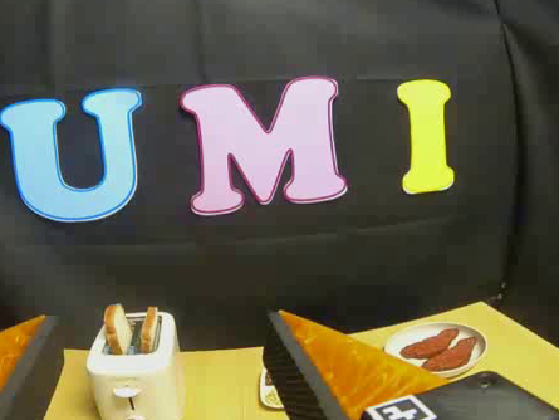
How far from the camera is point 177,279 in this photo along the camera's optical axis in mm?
820

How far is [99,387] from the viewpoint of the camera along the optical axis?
1.549 feet

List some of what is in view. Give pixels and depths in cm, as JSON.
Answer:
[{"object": "cream toaster", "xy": [135, 387], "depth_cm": 48.1}]

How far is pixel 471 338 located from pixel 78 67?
100.3 centimetres

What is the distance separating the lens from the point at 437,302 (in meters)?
1.038

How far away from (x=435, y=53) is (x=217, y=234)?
737 millimetres

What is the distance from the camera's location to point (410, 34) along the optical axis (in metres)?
0.906

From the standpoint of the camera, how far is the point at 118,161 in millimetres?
749

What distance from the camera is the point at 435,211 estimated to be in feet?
3.232

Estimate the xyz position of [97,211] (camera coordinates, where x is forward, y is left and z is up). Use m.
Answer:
(0.754, 0.355, -0.011)

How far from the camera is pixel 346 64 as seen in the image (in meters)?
0.861

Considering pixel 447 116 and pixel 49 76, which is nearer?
pixel 49 76

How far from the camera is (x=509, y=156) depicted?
1.053 metres

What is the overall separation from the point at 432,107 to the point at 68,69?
84.4cm

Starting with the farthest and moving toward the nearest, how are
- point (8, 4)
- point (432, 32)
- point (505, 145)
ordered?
point (505, 145)
point (432, 32)
point (8, 4)

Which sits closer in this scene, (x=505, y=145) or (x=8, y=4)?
(x=8, y=4)

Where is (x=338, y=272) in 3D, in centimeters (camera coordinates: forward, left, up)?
(92.3, -13.8, -16.2)

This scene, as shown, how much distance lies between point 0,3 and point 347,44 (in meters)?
0.790
